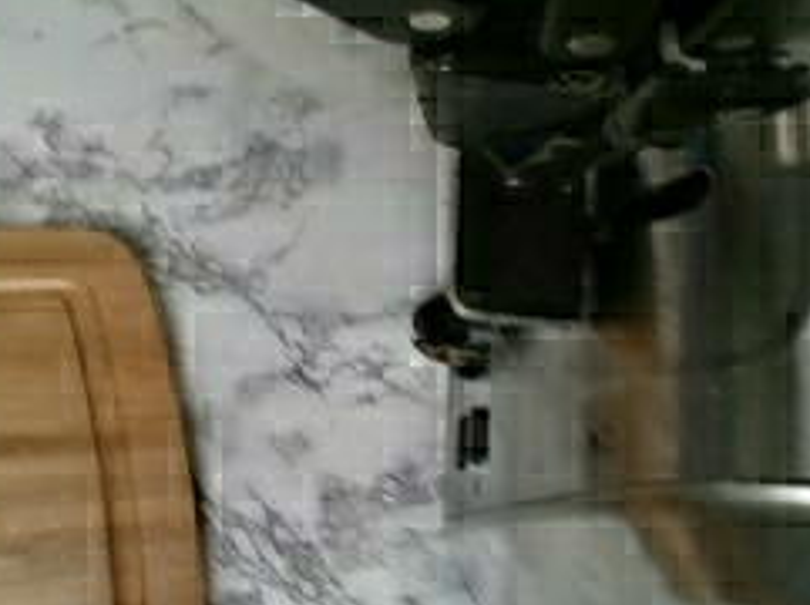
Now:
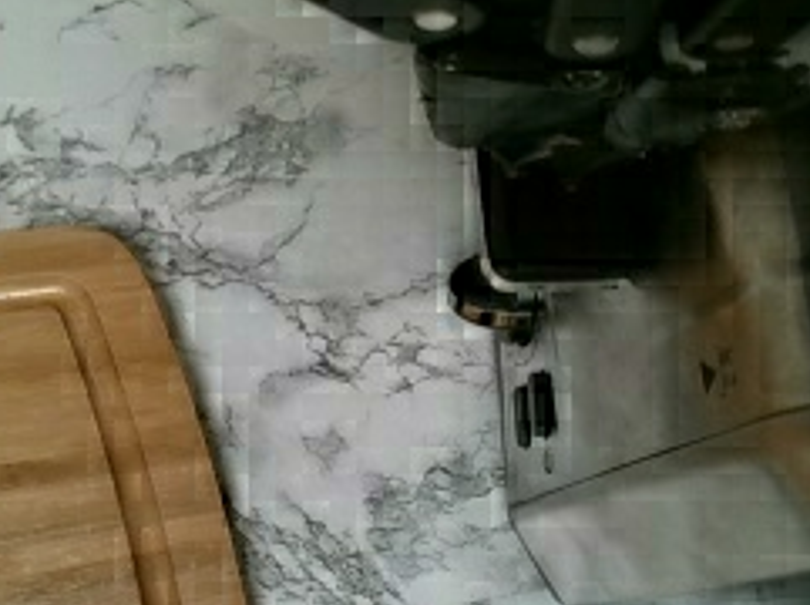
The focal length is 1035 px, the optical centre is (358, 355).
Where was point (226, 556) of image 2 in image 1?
[190, 535]
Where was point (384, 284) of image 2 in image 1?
[360, 305]
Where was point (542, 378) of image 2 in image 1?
[481, 412]
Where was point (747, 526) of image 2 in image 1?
[615, 568]
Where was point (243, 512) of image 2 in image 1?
[210, 497]
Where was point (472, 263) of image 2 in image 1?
[437, 301]
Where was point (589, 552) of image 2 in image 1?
[502, 569]
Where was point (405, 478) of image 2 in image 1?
[357, 481]
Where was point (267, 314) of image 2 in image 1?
[252, 322]
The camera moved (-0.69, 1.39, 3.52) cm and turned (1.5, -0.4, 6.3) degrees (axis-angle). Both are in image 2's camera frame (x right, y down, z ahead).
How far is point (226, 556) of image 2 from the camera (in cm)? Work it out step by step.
Match in image 1: (190, 535)
Lens distortion: small
With the camera's turn undone = (190, 535) rotated by (-1.5, 0.4, -6.3) degrees = (219, 580)
Disparity in y = 580 - 556 = 24 px
Pixels from centre = 580 - 355 = 225 px
Depth = (focal length × move down - pixels from centre × move ahead) / disparity = (1035 × 1.39 - 225 × 3.52) / 24 = (1438.65 - 792) / 24 = 646.65 / 24 = 26.9 cm
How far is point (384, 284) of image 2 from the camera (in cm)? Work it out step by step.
Match in image 1: (360, 305)
Lens distortion: small
With the camera's turn undone = (360, 305) rotated by (-1.5, 0.4, -6.3) degrees = (363, 332)
Disparity in y = 332 - 284 = 48 px
Pixels from centre = 332 - 355 = -23 px
Depth = (focal length × move down - pixels from centre × move ahead) / disparity = (1035 × 1.39 - (-23) × 3.52) / 48 = (1438.65 - (-80.96)) / 48 = 1519.61 / 48 = 31.7 cm
